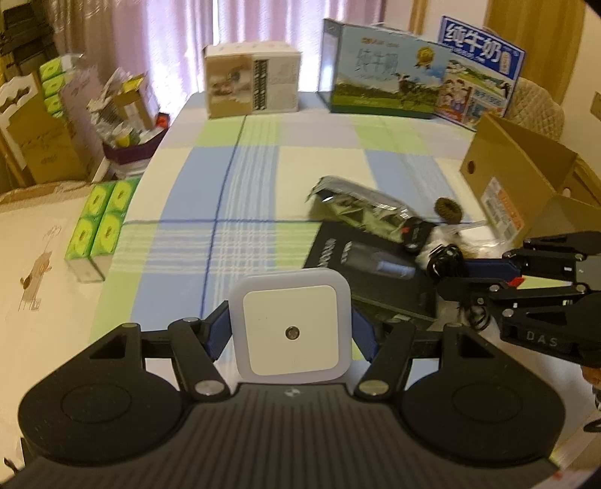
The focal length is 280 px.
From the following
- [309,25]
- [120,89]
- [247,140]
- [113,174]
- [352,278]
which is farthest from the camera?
[309,25]

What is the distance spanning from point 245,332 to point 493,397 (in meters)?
0.115

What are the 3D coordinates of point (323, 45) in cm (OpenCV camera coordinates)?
(6.7, -42.6, 50.4)

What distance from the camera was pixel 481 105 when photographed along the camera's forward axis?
0.534 metres

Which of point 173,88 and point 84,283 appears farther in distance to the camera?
point 173,88

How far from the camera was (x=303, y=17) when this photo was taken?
42.70 inches

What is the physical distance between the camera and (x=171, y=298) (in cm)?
25.6

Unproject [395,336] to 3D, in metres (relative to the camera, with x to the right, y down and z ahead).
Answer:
(0.034, 0.032, 0.087)

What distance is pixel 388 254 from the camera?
0.827 ft

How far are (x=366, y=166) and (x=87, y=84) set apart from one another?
1101mm

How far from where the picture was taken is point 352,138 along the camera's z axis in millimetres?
482

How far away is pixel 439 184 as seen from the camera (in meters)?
0.415

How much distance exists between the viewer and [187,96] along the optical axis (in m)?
1.319

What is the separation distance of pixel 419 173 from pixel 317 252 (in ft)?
0.943

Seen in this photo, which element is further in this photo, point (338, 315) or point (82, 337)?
point (82, 337)

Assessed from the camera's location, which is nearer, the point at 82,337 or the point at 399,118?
the point at 82,337

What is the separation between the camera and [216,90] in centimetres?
45.7

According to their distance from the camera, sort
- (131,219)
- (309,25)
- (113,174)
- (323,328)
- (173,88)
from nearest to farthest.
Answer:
(323,328) < (131,219) < (113,174) < (309,25) < (173,88)

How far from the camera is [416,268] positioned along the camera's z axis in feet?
0.790

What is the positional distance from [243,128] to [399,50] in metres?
0.360

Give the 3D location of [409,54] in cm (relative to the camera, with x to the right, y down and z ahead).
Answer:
(24.2, -38.9, 45.6)

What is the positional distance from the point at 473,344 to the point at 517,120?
93.8 centimetres

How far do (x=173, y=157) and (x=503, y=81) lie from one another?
0.754 meters
